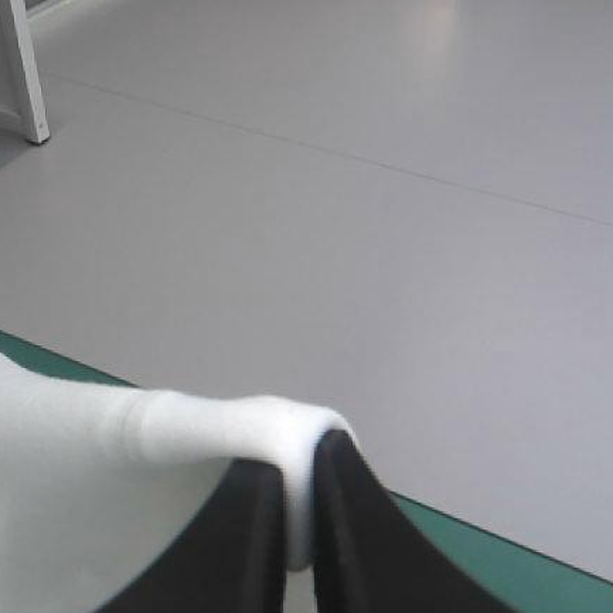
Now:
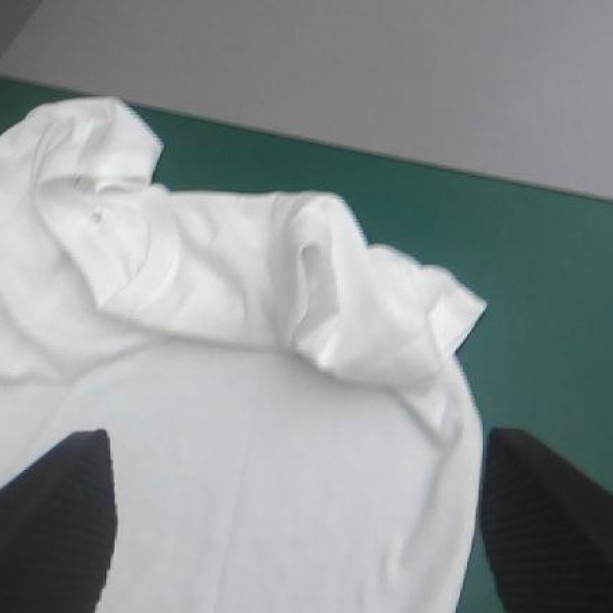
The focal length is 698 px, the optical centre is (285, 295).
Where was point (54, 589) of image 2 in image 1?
on the gripper
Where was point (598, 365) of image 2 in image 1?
out of view
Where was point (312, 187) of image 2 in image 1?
hidden
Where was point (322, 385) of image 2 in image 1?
out of view
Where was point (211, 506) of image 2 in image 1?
out of view
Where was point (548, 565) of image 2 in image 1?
on the gripper
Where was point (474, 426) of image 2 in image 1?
out of view
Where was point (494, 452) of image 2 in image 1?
on the gripper
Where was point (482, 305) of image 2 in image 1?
out of view
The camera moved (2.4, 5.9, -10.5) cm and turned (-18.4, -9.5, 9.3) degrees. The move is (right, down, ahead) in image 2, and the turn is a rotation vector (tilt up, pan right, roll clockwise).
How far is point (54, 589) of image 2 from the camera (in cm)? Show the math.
Same point in image 1: it moves with the camera, so can't triangulate
Estimated depth ≈ 9.6 cm
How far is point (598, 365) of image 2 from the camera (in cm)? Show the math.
Same point in image 1: out of view, so can't triangulate
Estimated depth ≈ 43.7 cm
